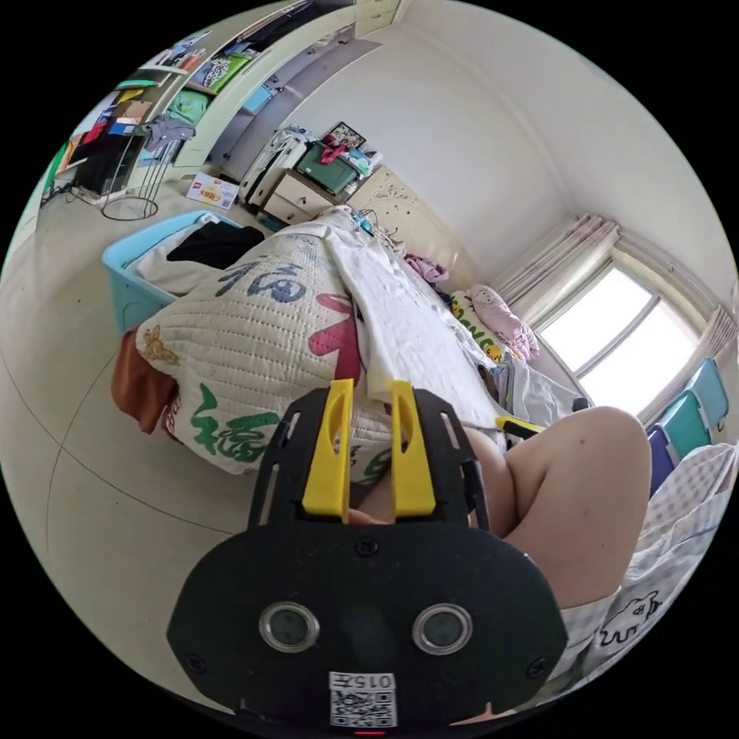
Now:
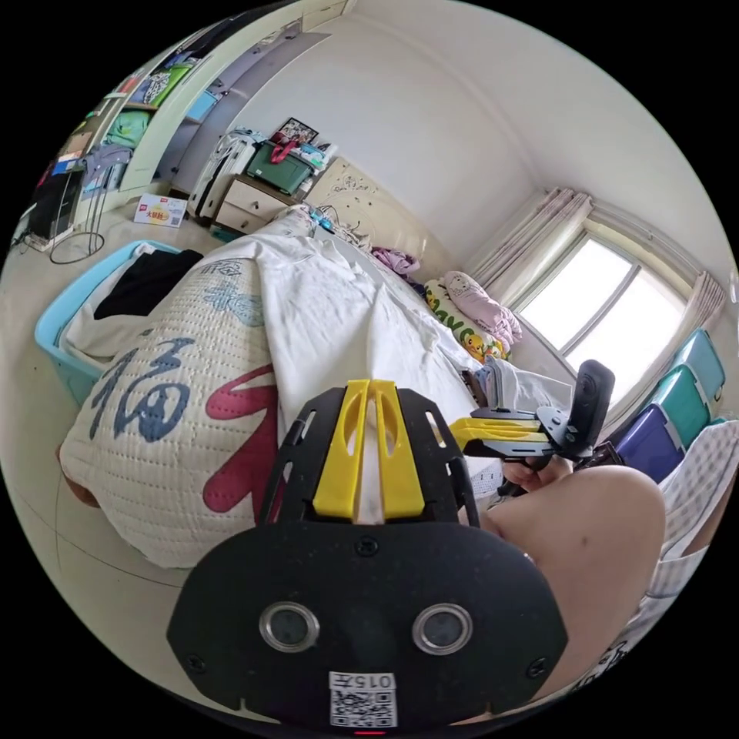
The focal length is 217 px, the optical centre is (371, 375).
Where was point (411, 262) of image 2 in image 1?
[441, 272]
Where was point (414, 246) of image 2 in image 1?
[445, 258]
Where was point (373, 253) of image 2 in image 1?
[406, 259]
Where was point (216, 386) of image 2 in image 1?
[320, 295]
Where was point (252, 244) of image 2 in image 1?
[323, 226]
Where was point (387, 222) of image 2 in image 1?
[422, 232]
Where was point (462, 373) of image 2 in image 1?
[478, 368]
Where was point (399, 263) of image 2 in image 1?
[429, 272]
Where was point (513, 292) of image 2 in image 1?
[536, 311]
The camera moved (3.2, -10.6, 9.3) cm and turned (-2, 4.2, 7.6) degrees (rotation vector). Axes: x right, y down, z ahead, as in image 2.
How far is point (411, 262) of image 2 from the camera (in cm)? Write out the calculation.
Match in image 1: (441, 272)
Lens distortion: too large to triangulate
Depth by eye ≈ 216.6 cm
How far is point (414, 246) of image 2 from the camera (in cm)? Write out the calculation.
Match in image 1: (445, 258)
Lens distortion: too large to triangulate
Depth by eye ≈ 226.6 cm
